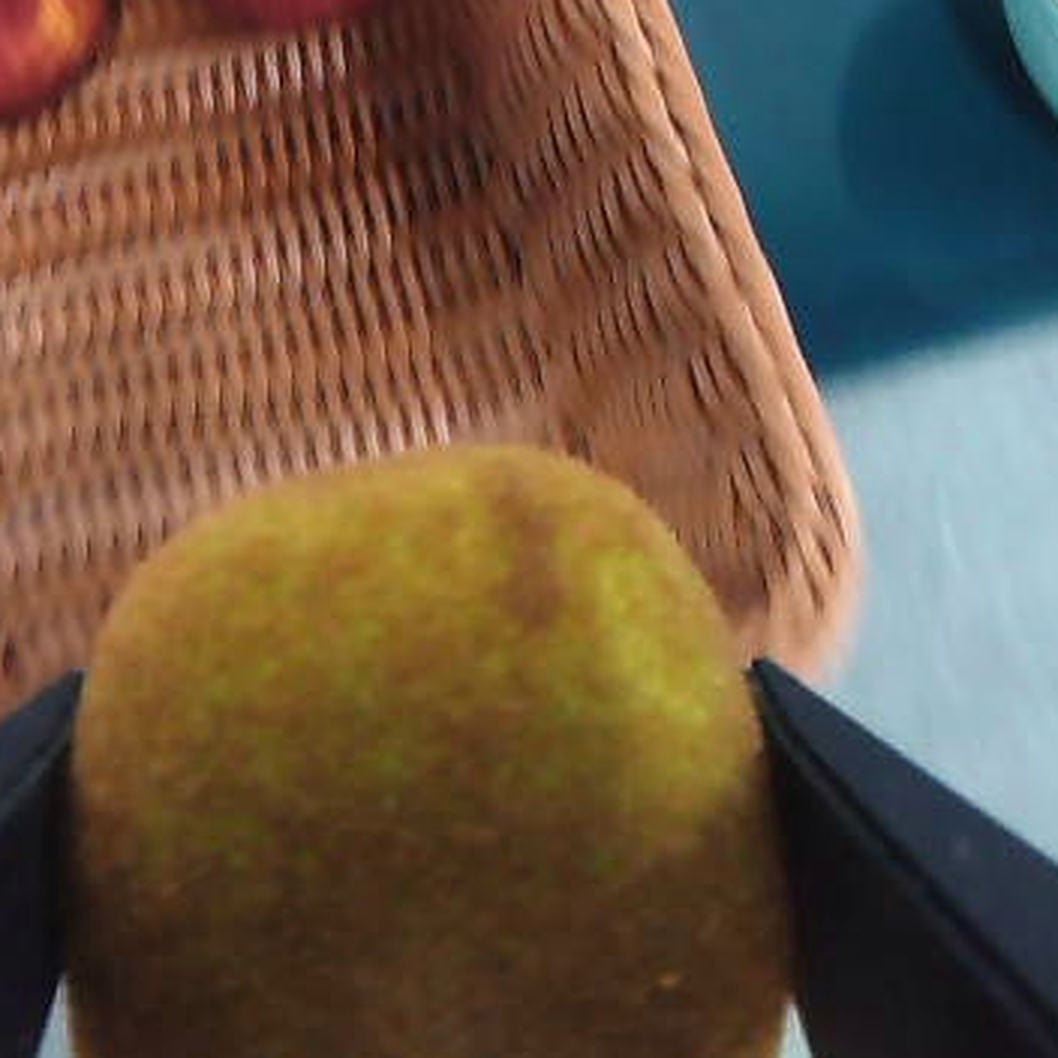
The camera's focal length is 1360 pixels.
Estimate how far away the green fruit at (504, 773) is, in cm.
10.1
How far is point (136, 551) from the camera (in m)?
0.288
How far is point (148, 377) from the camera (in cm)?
29.7
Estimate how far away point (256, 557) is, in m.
0.101
